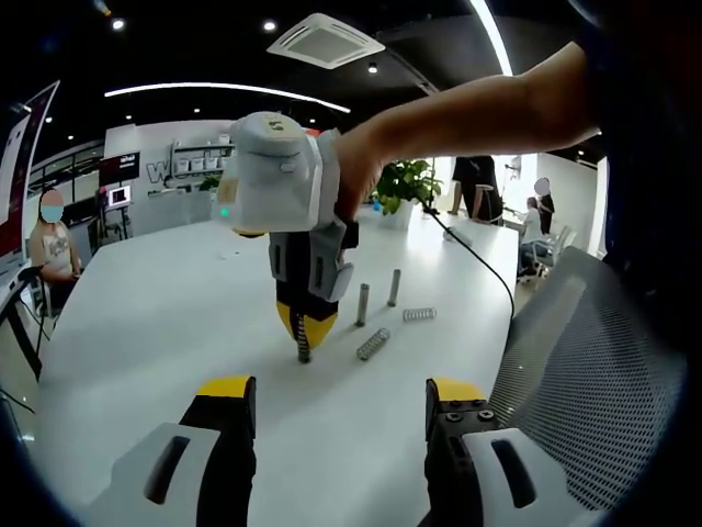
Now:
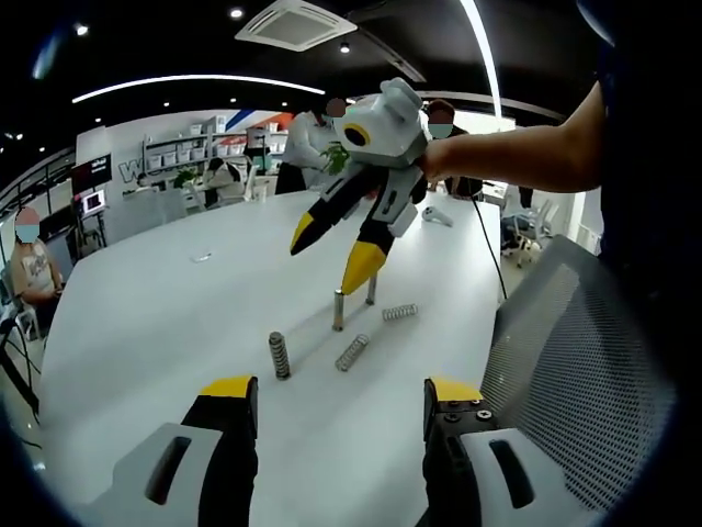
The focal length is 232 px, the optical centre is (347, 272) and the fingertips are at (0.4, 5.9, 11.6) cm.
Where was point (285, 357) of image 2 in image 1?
[307, 343]
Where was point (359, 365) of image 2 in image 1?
[378, 358]
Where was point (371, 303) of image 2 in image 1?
[392, 305]
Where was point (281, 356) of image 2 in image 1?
[304, 340]
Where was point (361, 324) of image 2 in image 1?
[382, 322]
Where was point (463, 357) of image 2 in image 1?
[478, 358]
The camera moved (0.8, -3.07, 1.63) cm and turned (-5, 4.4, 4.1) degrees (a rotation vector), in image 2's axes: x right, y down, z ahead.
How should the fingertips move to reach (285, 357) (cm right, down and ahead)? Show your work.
Match in image 1: (307, 343)
Lens distortion: too large to triangulate
Depth by eye ≈ 21.4 cm
Right of the camera ≈ -6.1 cm
Down from the camera ≈ 8.4 cm
Offset = (right, down, depth) - fingertips = (-6.1, 8.4, 21.4) - (0.4, 5.9, 11.6) = (-6.5, 2.5, 9.8) cm
Between the fingers? no
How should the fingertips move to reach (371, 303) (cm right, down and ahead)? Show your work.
Match in image 1: (392, 305)
Lens distortion: small
Corrected for the turn = (392, 305) rotated by (5, -4.4, -4.1) degrees = (375, 282)
Shift in y = 282 - 303 = -21 px
Pixels from centre = 282 - 272 = 10 px
Depth = (focal length * move down - pixels from centre * move ahead) / shift = (232 * (-3.07) - 10 * 1.63) / (-21) = (-712.24 - 16.3) / (-21) = -728.54 / (-21) = 34.7 cm
Right of the camera = (x - centre x) * depth / focal length = (371 - 347) * 34.7 / 232 = 3.6 cm
Down from the camera = (y - centre y) * depth / focal length = (303 - 272) * 34.7 / 232 = 4.6 cm
Offset = (right, down, depth) - fingertips = (3.6, 4.6, 34.7) - (0.4, 5.9, 11.6) = (3.2, -1.3, 23.1) cm
Between the fingers? no
